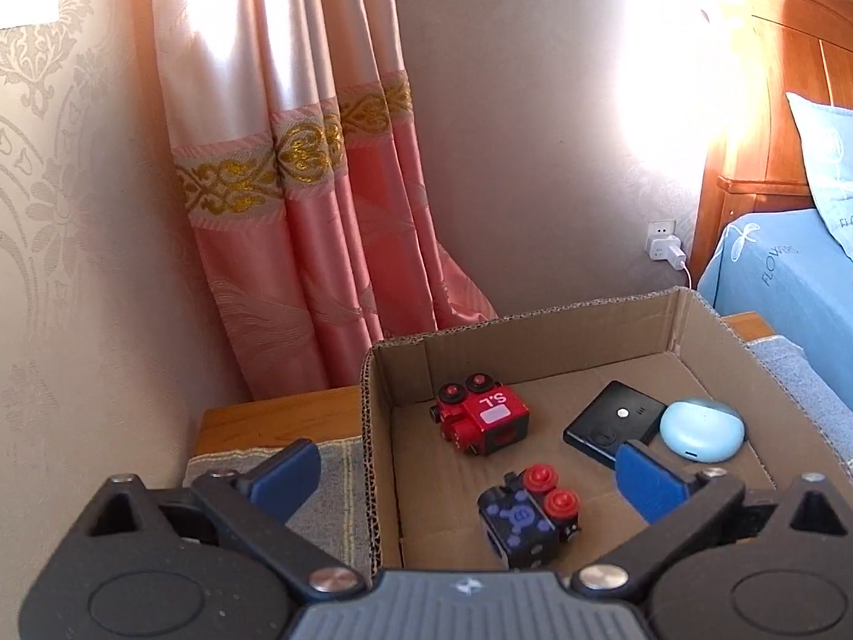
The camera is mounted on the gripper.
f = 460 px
Q: Would a gripper nudging the cardboard box at 666,345 straight to the image's closest side edge push it left or right?
A. right B. left
A: A.
Q: If the robot was trying to centre the cardboard box at 666,345, did its aim overshoot to the right?
A. no B. yes
A: A.
